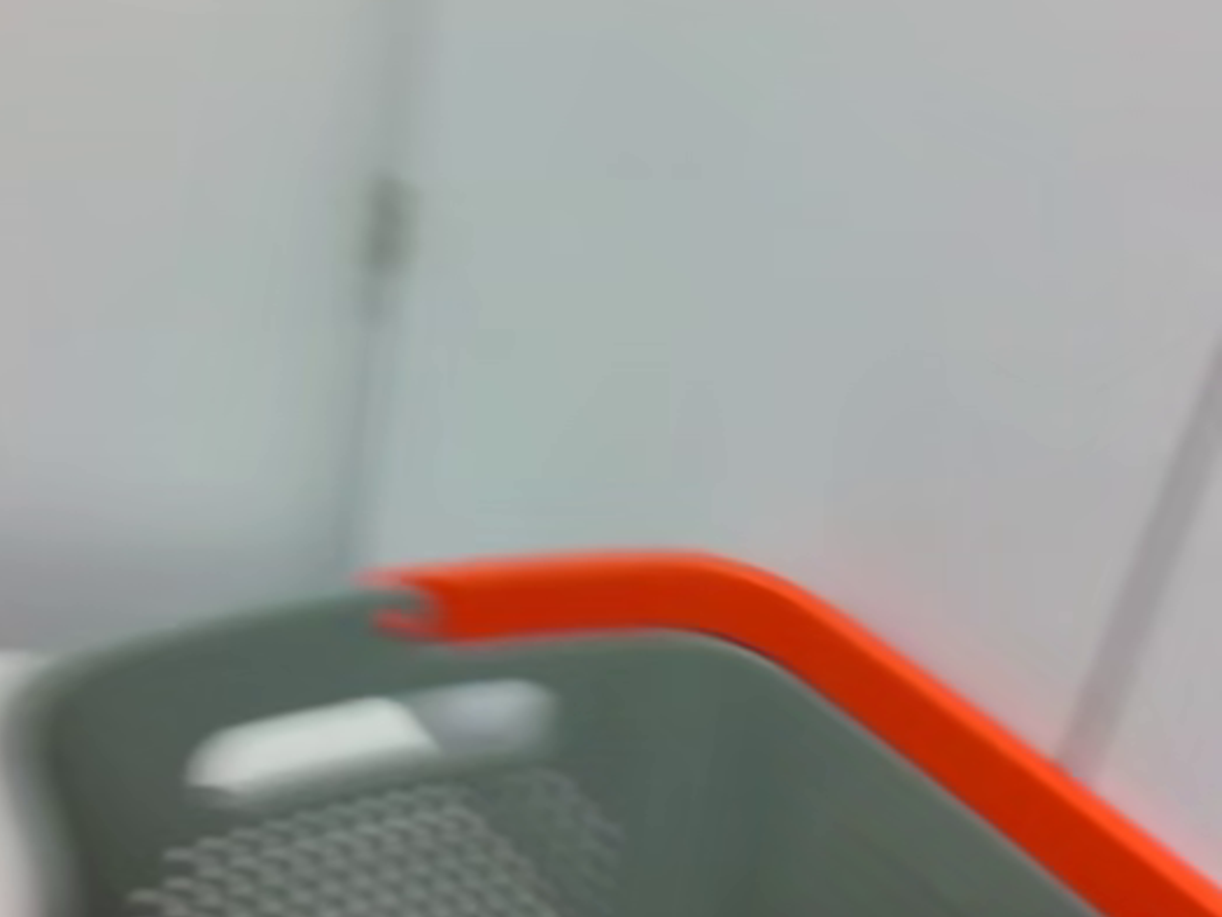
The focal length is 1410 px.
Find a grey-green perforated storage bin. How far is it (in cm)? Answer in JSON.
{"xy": [633, 778], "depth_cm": 44.5}
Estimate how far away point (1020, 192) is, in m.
0.375
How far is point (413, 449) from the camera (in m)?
0.654
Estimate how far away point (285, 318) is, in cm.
69.1
